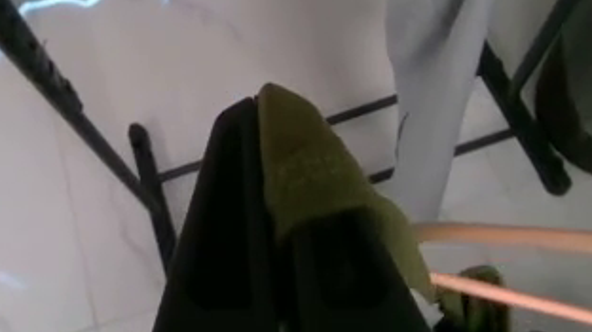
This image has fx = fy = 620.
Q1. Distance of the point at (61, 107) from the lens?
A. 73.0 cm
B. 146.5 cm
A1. A

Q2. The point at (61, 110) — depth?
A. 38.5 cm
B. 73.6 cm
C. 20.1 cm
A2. B

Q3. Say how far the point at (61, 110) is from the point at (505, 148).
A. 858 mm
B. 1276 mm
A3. A

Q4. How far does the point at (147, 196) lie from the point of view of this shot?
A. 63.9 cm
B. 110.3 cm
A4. B

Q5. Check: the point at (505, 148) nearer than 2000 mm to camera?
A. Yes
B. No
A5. A

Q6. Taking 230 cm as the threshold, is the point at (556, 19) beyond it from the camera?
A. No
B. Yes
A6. A

